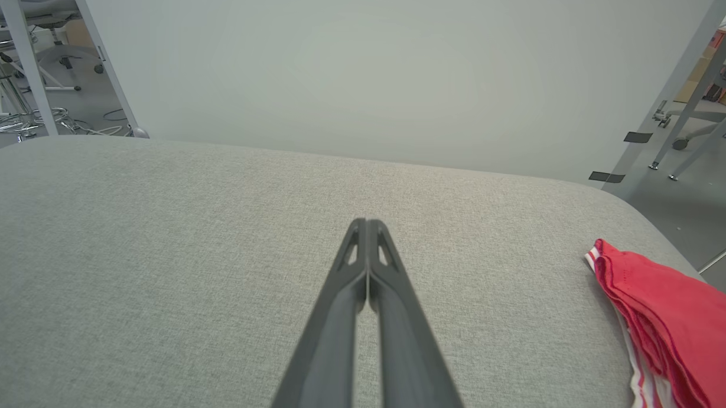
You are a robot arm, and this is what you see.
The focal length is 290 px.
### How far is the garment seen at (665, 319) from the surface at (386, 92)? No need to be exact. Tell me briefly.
About 21 inches.

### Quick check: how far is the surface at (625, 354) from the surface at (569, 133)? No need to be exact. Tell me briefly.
Looks like 19 inches.

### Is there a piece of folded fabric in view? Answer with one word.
Yes

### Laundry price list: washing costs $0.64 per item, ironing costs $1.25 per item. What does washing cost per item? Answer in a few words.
$0.64 per item

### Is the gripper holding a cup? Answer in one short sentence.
No, there is nothing between the gripper's fingers.

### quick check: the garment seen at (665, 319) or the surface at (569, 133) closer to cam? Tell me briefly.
The garment seen at (665, 319), I think.

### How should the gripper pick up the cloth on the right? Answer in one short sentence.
Pinch a raised fold of the cloth gently and lift it slowly.

